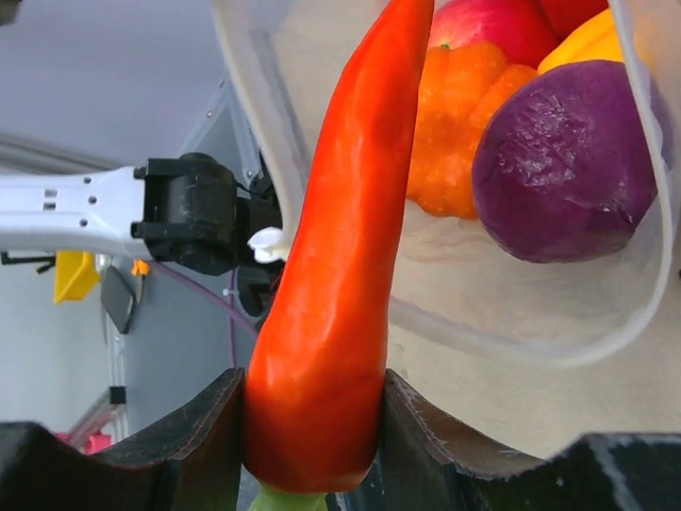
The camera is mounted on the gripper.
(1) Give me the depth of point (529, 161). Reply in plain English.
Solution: The estimated depth of point (529, 161) from the camera is 6.3 inches.
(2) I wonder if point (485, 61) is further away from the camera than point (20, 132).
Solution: nope
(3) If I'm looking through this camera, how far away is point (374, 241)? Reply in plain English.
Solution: From the viewpoint of this photo, point (374, 241) is 4.7 inches away.
